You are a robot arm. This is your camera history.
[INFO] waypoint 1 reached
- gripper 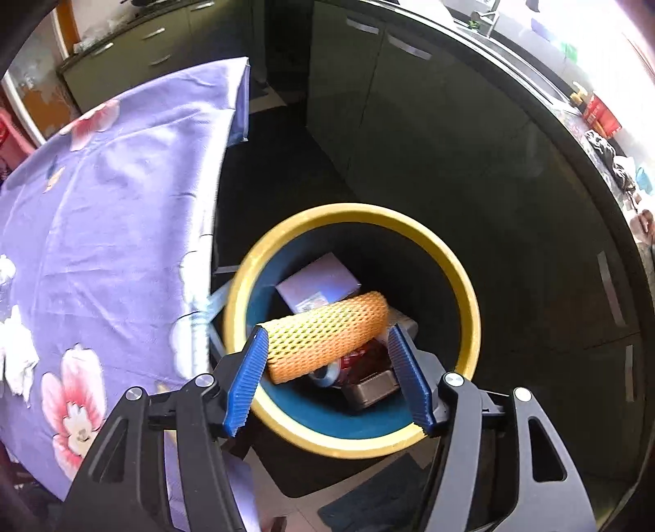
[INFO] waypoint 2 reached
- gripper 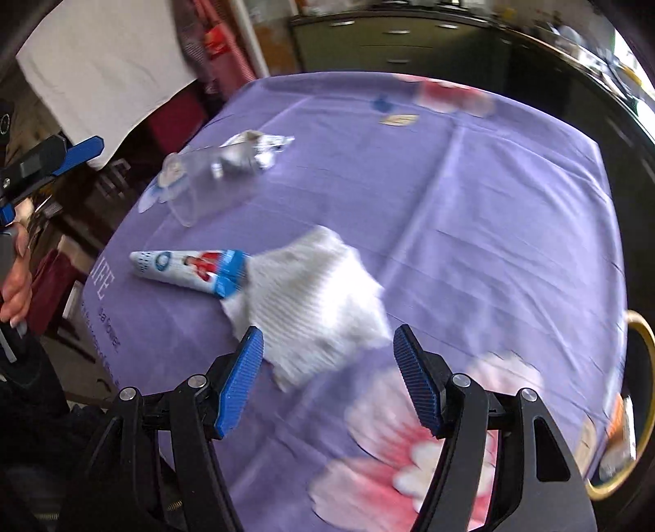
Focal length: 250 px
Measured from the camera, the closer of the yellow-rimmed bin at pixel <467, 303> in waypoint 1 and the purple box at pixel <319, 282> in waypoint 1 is the yellow-rimmed bin.
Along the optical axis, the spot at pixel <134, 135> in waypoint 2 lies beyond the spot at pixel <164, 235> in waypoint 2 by 61.3 cm.
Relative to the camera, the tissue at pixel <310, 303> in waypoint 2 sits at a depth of 14.1 cm.
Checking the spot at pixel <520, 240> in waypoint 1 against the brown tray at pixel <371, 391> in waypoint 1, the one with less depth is the brown tray at pixel <371, 391> in waypoint 1.
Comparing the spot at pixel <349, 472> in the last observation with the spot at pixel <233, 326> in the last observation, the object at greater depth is the spot at pixel <233, 326> in the last observation.
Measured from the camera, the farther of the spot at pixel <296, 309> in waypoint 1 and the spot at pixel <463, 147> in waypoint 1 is the spot at pixel <463, 147> in waypoint 1.
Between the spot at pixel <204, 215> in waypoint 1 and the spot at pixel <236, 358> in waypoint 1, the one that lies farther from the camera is the spot at pixel <204, 215> in waypoint 1.
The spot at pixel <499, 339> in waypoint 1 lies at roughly 51.9 cm from the camera.
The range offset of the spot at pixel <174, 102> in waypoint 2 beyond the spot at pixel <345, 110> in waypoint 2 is 57.4 cm.
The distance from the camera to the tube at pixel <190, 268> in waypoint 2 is 18.1 cm.
